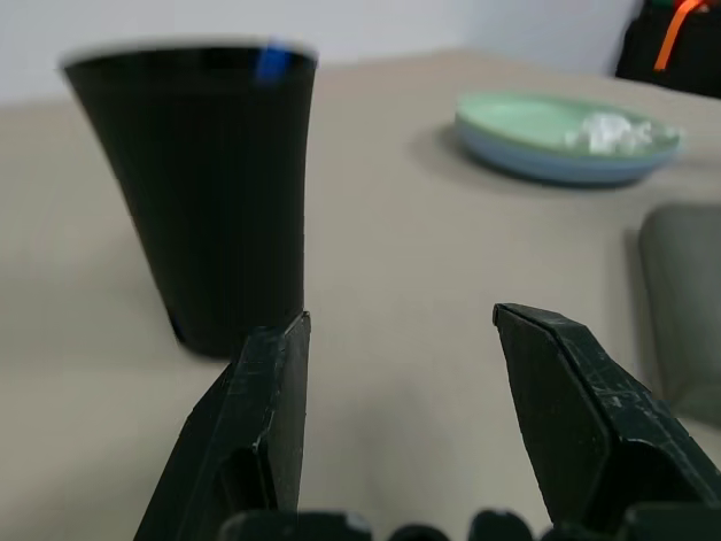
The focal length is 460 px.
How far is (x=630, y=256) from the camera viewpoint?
0.261 metres

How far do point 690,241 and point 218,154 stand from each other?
0.758 feet

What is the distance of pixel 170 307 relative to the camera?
0.176 meters

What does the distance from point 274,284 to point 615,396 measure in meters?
0.131

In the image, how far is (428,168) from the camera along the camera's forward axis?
1.133ft

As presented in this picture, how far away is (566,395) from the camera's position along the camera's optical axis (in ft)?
0.233

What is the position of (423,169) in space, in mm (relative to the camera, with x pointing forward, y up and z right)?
(343, 76, 47)

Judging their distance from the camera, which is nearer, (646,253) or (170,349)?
(170,349)

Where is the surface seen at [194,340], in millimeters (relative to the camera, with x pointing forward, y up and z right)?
(176, -27, -65)

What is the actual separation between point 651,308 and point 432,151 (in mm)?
211

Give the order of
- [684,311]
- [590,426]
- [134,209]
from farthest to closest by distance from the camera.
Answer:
[684,311]
[134,209]
[590,426]

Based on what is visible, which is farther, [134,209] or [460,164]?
[460,164]

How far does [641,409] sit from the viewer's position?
64 millimetres

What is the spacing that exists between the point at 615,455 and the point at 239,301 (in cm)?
13.5

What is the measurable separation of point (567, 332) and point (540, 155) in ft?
0.903

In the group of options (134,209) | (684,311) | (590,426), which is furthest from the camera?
(684,311)

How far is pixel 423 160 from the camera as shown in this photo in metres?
0.358

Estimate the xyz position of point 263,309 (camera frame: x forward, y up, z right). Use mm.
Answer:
(177, -15, -38)

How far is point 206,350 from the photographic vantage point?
181 millimetres

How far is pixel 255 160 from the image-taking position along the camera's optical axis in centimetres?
14.1

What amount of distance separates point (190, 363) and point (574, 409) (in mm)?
142

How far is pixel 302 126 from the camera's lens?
15.4cm

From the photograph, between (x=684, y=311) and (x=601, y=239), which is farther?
(x=601, y=239)
